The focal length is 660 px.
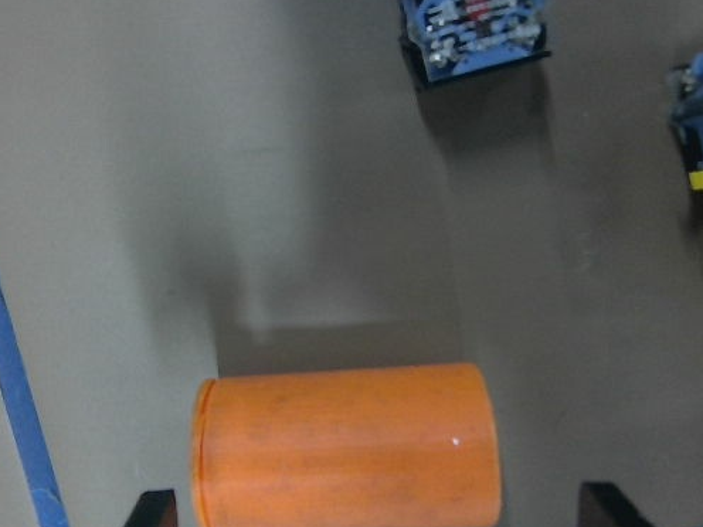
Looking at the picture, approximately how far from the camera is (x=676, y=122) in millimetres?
197

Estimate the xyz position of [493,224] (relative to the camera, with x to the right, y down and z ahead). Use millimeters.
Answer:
(43, -12, 203)

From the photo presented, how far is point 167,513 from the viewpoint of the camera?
13.6cm

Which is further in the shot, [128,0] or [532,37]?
[128,0]

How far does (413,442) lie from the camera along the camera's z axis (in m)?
0.170

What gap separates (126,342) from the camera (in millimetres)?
207

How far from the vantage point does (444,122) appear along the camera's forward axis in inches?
7.84

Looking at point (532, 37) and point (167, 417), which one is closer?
point (532, 37)

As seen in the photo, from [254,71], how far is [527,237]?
9.7 cm

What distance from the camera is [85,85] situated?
0.196m

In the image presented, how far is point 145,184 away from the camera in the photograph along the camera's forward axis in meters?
0.200

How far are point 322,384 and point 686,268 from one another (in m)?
0.118

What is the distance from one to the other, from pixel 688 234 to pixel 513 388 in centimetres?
7.1

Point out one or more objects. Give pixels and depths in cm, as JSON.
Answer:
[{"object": "plain orange cylinder", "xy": [347, 469], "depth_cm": 16.9}]

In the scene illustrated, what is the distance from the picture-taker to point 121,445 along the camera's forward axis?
212 millimetres

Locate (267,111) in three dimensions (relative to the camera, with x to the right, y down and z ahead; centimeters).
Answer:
(-2.5, -4.6, 19.8)

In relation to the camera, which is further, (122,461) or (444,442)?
(122,461)

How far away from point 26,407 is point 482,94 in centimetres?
17.5
